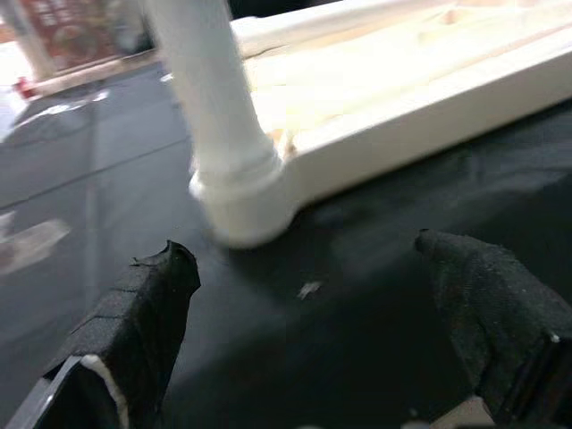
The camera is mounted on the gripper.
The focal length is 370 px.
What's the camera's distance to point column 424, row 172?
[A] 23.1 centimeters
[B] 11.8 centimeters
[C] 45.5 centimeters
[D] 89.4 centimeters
[A] 23.1 centimeters
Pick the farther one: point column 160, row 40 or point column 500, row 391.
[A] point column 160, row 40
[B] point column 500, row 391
[A] point column 160, row 40
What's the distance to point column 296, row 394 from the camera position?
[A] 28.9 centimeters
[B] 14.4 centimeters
[B] 14.4 centimeters
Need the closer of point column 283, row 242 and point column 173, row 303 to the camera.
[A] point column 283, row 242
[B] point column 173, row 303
[B] point column 173, row 303
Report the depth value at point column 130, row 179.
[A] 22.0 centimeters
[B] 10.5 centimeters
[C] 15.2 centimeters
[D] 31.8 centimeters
[D] 31.8 centimeters
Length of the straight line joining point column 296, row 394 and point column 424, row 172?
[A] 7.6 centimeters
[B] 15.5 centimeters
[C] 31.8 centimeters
[B] 15.5 centimeters
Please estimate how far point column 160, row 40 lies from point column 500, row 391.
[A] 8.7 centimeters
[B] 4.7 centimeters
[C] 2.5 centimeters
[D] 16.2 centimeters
[D] 16.2 centimeters
